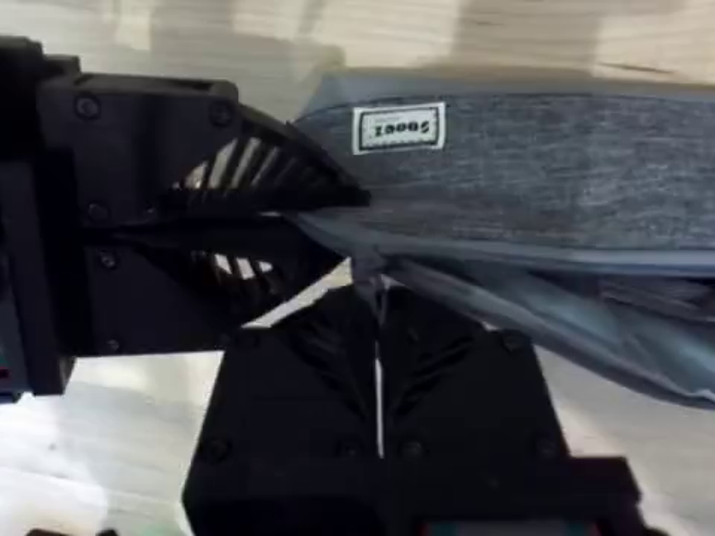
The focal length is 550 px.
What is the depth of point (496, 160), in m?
0.21
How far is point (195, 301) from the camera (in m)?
0.18
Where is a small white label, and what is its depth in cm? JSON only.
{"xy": [393, 127], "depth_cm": 21.7}
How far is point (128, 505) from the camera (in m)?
0.39
